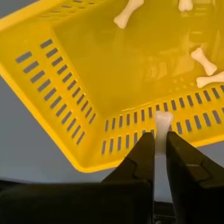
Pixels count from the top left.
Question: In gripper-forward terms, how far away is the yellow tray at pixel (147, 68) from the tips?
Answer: about 2.8 inches

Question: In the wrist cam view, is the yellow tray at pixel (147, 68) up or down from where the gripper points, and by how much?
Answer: up: 1.2 inches

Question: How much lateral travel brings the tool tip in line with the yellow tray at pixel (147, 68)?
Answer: left: 0.2 inches

